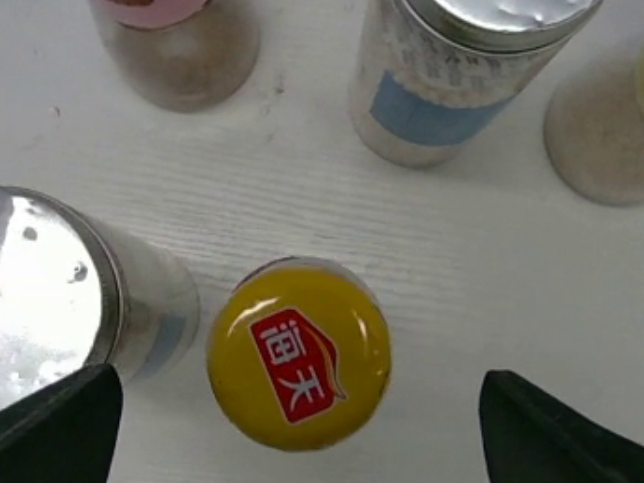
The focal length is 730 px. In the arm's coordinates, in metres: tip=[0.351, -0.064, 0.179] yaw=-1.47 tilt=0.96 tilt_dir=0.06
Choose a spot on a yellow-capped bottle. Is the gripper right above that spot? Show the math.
Yellow-capped bottle: pixel (299, 355)
Where the gripper would land: (297, 385)
Offset right in the image ≈ 0.000 m
Offset up in the image ≈ 0.006 m
Image right, in the arm's axes = (cos(yaw), sin(yaw)) = (cos(-1.47), sin(-1.47)) = (0.101, -0.995)
Image up, in the arm's axes = (-sin(yaw), cos(yaw)) = (0.995, 0.101)
Move = offset right × image right + offset up × image up = 0.000 × (0.101, -0.995) + 0.006 × (0.995, 0.101) = (0.006, 0.001) m
Target = tip + move = (0.351, -0.064) + (0.006, 0.001) = (0.357, -0.063) m
Distance to move = √(0.006² + 0.001²) = 0.006 m
Lined up (within 0.02 m)? 0.006 < 0.02, so yes
